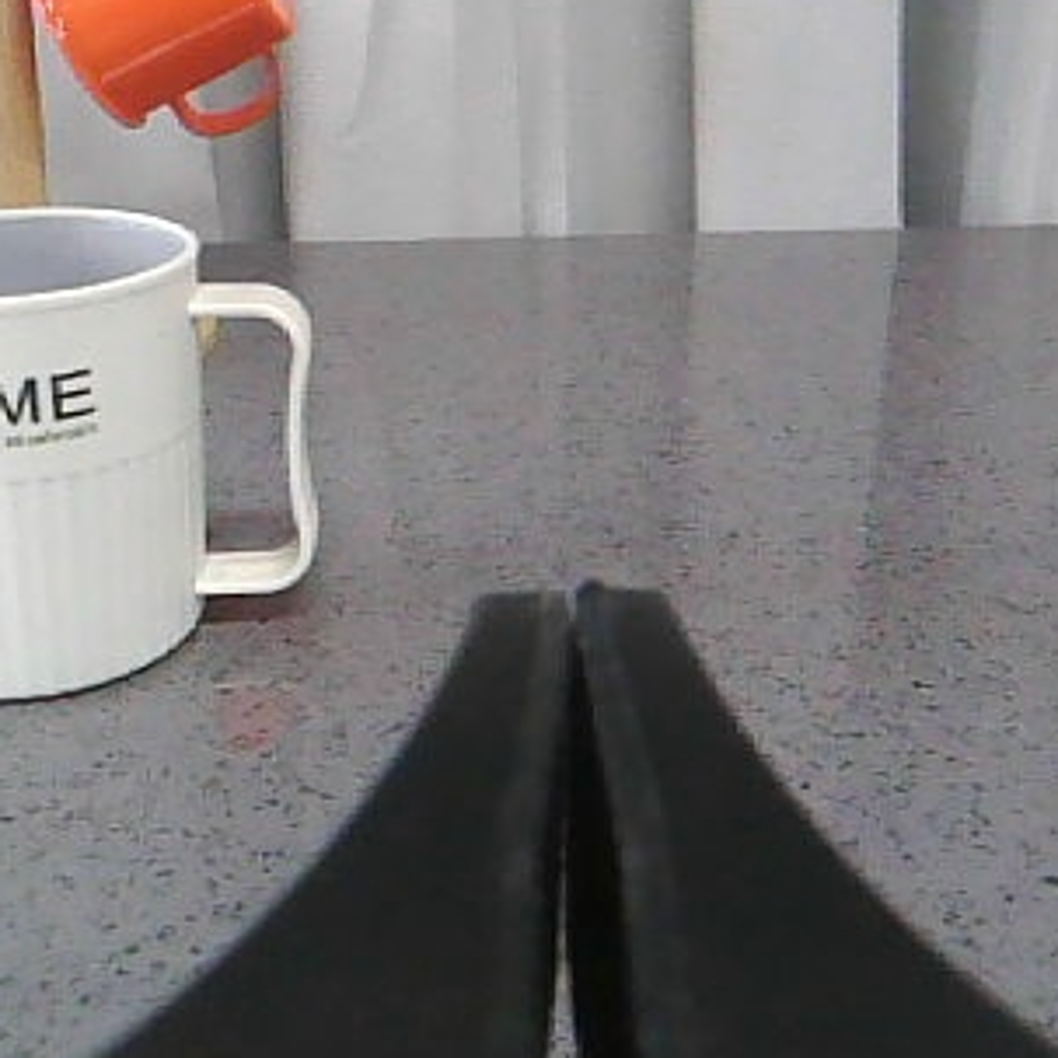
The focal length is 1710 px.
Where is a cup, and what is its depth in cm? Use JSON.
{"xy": [12, 343], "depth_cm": 36.4}
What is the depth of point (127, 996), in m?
0.296
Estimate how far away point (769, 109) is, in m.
0.753
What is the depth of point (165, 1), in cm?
56.3
